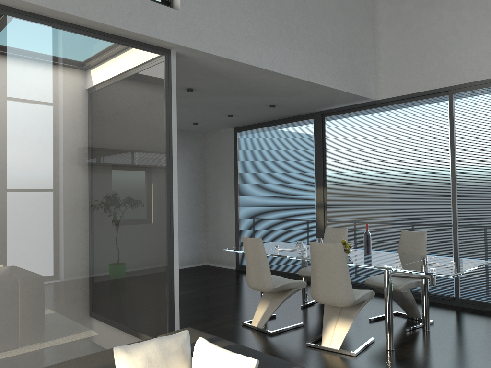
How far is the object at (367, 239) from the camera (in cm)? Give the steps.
Opposite edges: (367, 224), (367, 255)
True span: about 33.5 cm
Apparent span = 255 - 224 = 31 px
Focal length: about 430 px
Distance = focal length * true span / apparent span = 430 * 33.5 / 31 = 464.7 cm
